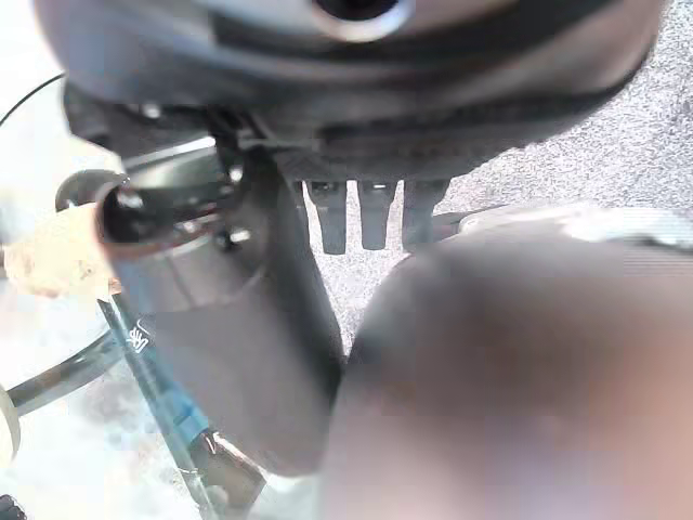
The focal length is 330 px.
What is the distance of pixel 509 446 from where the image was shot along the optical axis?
6.1 centimetres

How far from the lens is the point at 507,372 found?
0.069 meters

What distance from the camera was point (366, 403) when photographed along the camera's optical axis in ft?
0.259

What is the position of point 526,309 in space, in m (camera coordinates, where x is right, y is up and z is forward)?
(0.044, -0.010, 0.080)

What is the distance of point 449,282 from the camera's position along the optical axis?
0.092 m

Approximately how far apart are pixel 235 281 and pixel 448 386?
0.050m

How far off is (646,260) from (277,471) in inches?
4.53

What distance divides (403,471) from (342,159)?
6.4 centimetres

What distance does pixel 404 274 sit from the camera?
0.339 ft

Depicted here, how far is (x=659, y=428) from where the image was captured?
0.057 metres

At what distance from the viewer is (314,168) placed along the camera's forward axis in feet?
0.229

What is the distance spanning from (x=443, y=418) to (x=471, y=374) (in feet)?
0.037

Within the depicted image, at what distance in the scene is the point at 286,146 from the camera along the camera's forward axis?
61 mm

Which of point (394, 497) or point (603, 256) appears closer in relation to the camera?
point (394, 497)

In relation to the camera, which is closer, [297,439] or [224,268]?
[224,268]

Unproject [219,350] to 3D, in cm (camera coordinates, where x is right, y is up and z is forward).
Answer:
(-2.4, -1.6, 6.5)

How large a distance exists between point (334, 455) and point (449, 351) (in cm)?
3.8

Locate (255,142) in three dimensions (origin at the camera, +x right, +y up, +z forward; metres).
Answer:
(-0.016, 0.023, 0.060)

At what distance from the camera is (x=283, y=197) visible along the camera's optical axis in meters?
0.065

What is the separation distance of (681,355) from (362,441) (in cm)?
6.8

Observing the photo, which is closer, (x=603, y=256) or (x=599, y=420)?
(x=599, y=420)
